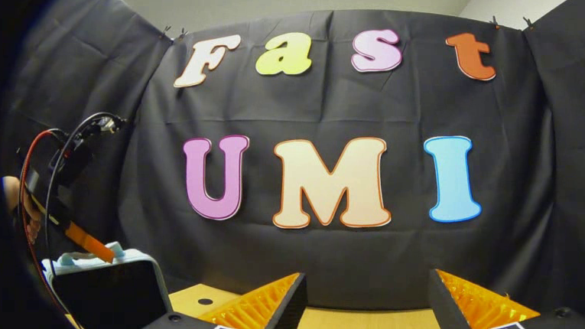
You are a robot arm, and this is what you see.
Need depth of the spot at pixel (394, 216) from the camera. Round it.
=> 66 centimeters
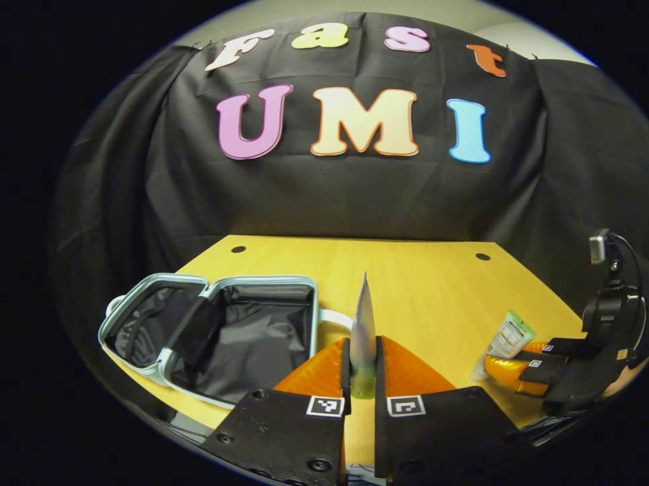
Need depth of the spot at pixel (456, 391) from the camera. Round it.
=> 5 centimeters
